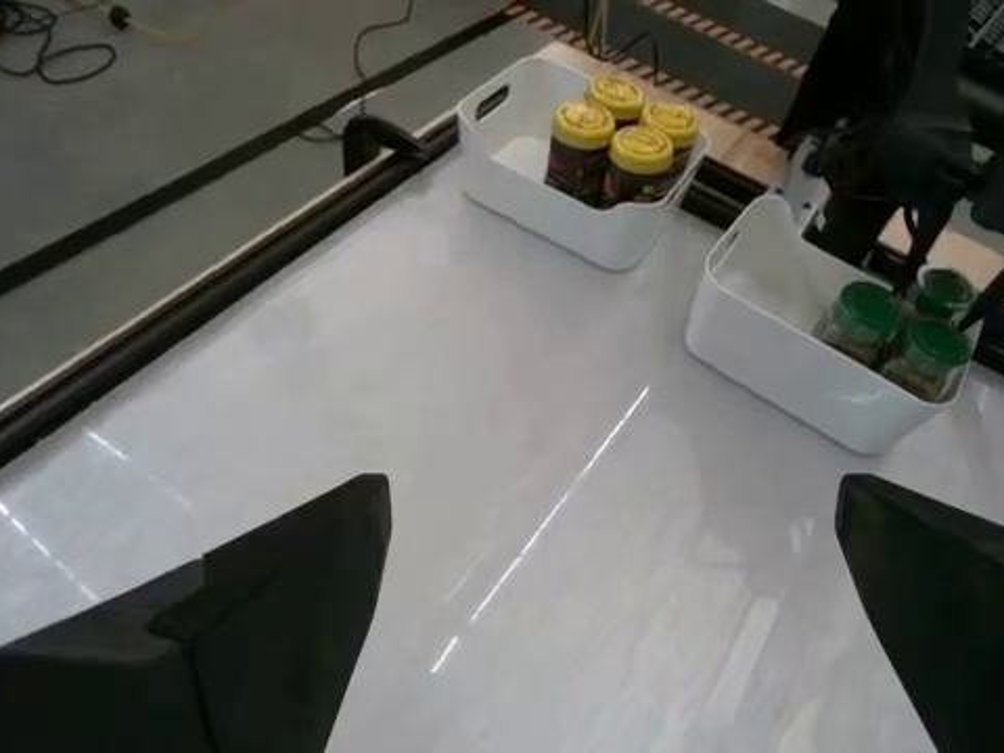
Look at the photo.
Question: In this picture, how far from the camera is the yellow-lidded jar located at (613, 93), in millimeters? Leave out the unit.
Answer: 554

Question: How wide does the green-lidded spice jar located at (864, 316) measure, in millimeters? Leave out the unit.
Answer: 43

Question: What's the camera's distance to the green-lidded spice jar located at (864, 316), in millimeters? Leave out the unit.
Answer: 445

